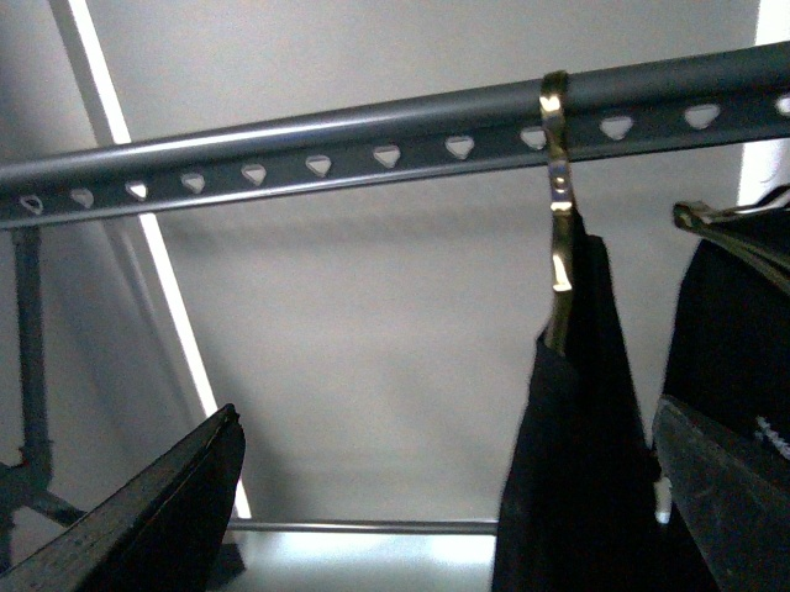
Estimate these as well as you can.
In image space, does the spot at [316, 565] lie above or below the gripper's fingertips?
Below
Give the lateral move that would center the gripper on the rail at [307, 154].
Left 7.3 cm
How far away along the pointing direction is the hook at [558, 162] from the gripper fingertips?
24.6 cm
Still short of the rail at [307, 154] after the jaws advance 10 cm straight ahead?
Yes
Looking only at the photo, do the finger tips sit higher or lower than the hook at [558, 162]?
Lower
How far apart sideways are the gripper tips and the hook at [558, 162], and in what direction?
Right 9.7 cm
